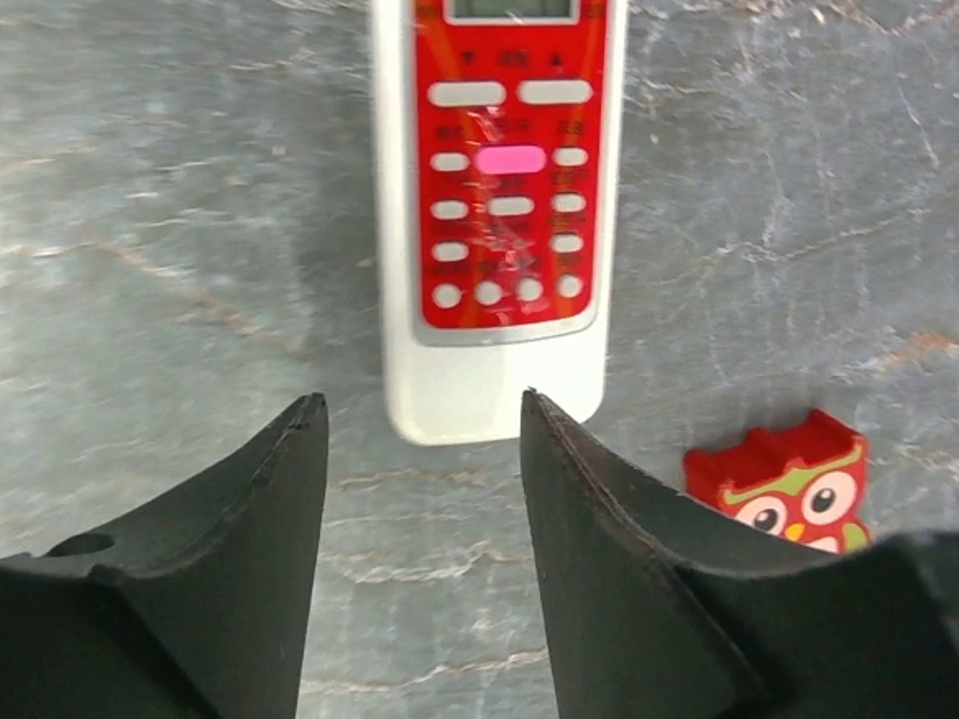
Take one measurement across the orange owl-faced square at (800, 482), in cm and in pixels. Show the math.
True span: about 5.0 cm
Opposite edges: (687, 484), (864, 481)
Apparent span = sqrt((864 - 687)^2 + (484 - 481)^2) = 177 px
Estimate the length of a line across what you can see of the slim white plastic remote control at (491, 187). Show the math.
True span: about 5.3 cm
Opposite edges: (376, 187), (616, 187)
Apparent span = 616 - 376 = 240 px
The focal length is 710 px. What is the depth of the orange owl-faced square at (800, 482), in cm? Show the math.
Depth = focal length * true span / apparent span = 710 * 5.0 / 177 = 20.1 cm
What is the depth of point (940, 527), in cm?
24.7
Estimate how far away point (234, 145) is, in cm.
15.3
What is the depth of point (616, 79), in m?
0.15
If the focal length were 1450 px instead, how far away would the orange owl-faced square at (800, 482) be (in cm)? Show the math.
Depth = focal length * true span / apparent span = 1450 * 5.0 / 177 = 41.0 cm
